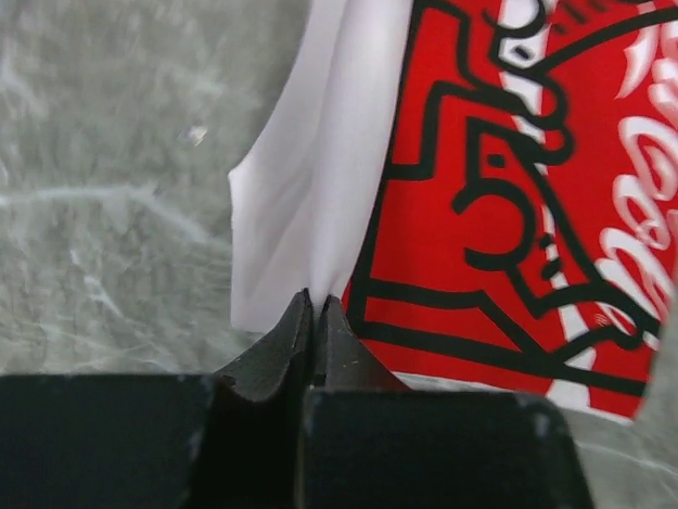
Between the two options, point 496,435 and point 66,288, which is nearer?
point 496,435

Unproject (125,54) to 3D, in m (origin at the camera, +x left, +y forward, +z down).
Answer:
(0.111, 0.218, -0.103)

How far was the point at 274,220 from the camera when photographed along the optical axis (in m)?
0.22

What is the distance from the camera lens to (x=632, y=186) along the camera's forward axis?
238 mm

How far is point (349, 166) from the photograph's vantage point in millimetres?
156

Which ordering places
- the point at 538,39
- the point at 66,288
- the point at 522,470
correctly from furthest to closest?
the point at 538,39, the point at 66,288, the point at 522,470

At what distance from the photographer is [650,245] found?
0.24 meters

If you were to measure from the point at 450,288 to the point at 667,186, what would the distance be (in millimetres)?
140

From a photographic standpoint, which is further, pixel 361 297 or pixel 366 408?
pixel 361 297

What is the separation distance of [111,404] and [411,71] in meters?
0.23

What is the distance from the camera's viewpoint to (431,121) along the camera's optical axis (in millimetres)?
226

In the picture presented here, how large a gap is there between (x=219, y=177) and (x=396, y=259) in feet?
0.34

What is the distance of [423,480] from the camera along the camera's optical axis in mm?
30

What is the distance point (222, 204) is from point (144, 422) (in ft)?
0.65

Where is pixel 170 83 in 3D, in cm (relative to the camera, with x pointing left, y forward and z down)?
(8.8, 22.0, -9.0)

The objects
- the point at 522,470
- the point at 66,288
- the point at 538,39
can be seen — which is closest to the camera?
the point at 522,470

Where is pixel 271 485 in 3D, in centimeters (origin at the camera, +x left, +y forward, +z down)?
(1.0, 6.2, 3.4)

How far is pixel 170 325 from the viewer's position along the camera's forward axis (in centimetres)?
21.7

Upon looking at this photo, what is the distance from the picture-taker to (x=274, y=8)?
0.23 meters

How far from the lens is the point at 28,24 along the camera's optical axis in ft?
0.70

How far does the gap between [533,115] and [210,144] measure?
0.576 feet

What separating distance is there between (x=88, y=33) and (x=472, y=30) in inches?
7.94
